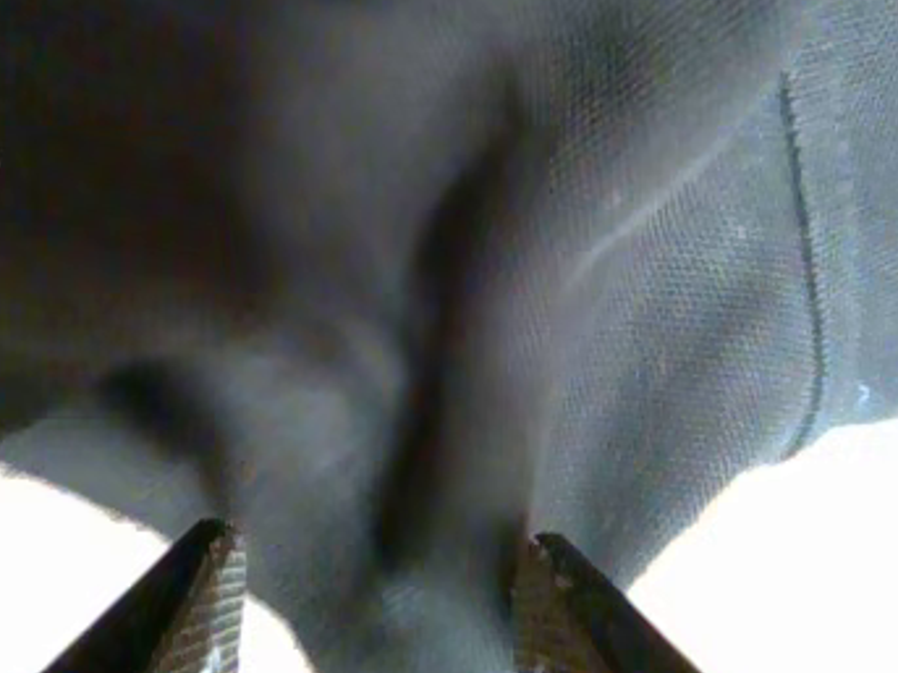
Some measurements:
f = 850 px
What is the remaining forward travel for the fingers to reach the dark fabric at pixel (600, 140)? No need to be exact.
Roughly 3 cm.

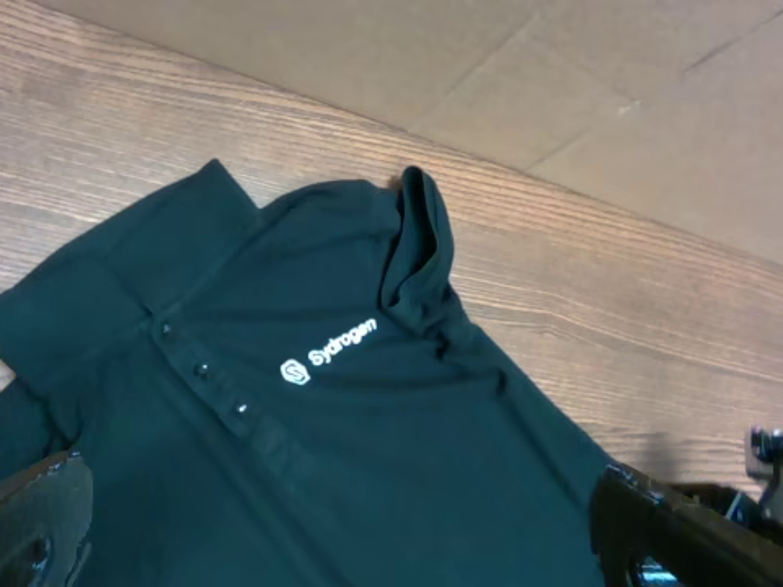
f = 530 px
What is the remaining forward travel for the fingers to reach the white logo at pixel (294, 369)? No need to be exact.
Roughly 27 cm.

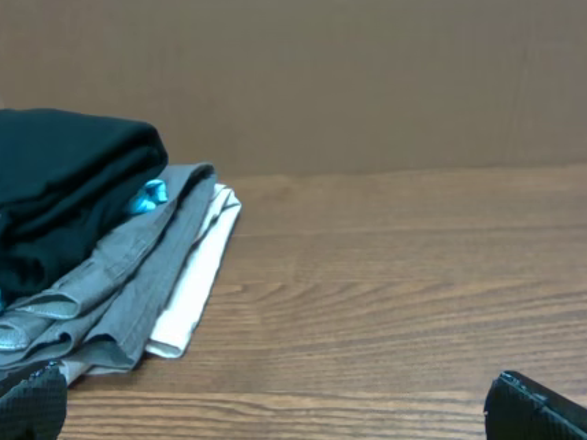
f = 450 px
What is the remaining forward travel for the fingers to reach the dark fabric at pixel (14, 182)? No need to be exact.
Roughly 23 cm.

